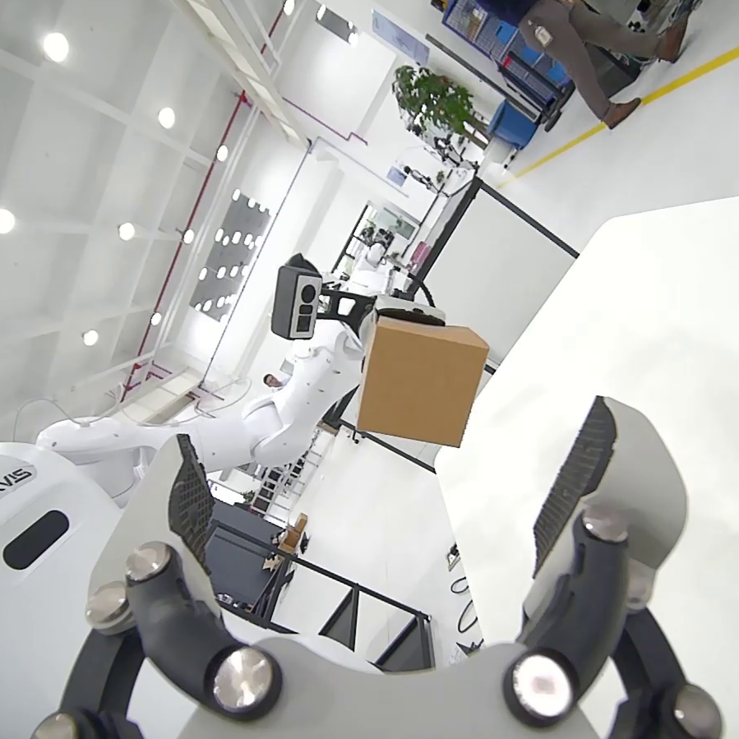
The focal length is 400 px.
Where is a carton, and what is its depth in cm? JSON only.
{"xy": [419, 381], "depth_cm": 29.7}
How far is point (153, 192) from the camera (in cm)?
445.7
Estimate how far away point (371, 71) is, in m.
4.953
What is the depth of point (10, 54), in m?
2.443
